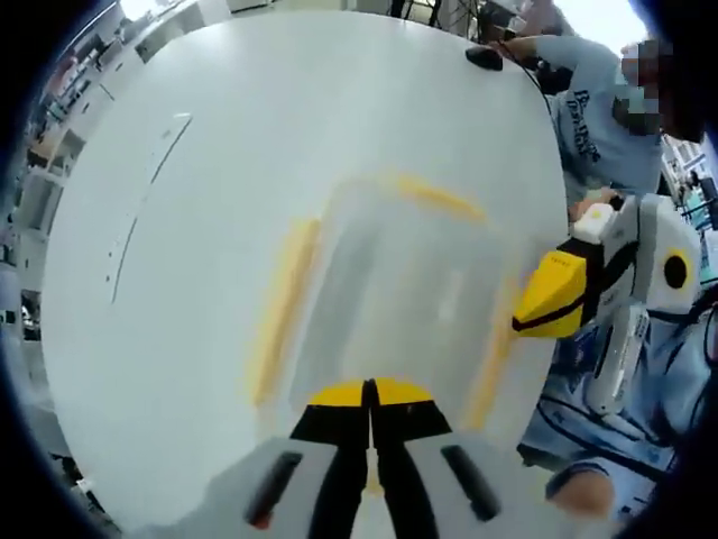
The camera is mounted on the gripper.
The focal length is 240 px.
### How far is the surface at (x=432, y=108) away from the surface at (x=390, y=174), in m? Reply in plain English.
Straight line: 0.129 m.

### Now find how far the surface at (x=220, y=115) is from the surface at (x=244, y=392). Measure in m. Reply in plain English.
0.344 m

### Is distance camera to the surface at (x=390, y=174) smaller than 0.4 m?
yes

